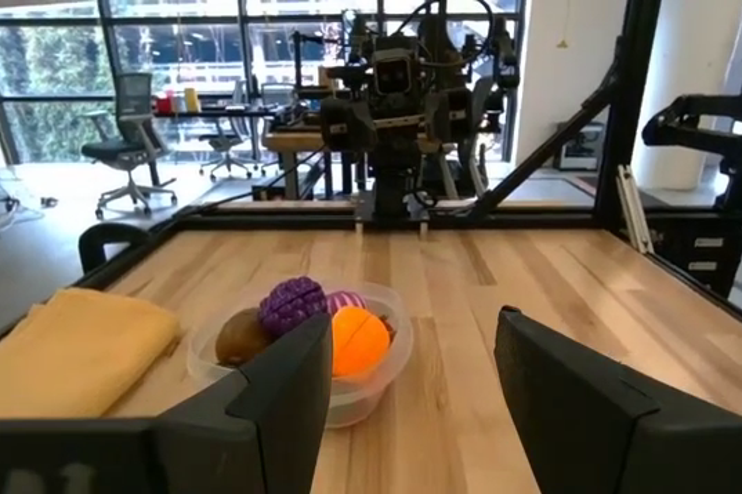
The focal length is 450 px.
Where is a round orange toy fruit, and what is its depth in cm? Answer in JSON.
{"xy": [359, 333], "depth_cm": 31.3}
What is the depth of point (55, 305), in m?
0.421
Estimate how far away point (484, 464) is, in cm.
29.8
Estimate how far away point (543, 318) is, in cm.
47.7
